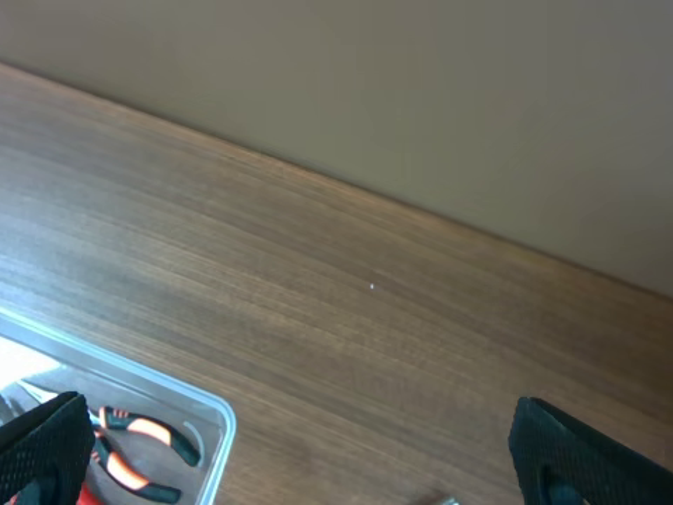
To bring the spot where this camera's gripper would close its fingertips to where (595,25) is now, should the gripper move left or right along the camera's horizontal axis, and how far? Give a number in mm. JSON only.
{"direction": "right", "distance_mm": 169}

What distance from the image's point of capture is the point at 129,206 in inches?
17.74

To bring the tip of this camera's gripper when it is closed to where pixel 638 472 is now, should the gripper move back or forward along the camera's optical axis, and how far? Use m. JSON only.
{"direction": "back", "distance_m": 0.028}

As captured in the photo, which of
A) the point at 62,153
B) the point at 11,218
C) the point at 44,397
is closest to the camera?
the point at 44,397

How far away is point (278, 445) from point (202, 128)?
1.130 feet

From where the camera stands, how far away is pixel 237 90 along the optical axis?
0.44 metres

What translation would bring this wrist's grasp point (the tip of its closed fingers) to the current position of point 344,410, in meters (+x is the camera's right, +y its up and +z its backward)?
(0.014, -0.104, -0.308)

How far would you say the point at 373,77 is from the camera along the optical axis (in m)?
0.38

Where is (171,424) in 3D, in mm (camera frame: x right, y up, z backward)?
(-139, -144, -371)

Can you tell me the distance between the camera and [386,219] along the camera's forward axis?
1.627 ft

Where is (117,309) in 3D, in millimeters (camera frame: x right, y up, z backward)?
(-203, -52, -404)

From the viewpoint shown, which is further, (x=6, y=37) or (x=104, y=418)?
(x=6, y=37)

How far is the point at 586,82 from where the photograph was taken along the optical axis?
0.33 metres

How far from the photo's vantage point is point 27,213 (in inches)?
16.87

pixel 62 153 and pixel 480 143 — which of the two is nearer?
pixel 480 143

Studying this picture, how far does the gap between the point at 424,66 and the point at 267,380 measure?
0.29 meters

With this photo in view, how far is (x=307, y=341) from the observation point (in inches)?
16.64

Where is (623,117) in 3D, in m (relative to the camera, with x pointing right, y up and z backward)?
(0.208, 0.099, -0.345)

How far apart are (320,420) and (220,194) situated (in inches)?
9.73

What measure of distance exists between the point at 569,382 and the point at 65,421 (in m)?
0.47

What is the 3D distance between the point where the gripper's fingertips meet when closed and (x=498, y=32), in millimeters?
311

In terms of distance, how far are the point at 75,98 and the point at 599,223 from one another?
1.874 ft

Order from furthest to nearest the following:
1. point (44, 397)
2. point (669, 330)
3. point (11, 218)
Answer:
point (669, 330) → point (11, 218) → point (44, 397)

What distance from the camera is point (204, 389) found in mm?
388

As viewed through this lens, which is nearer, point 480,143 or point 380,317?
point 480,143

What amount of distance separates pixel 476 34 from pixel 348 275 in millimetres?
238

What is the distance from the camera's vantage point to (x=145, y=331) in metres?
0.40
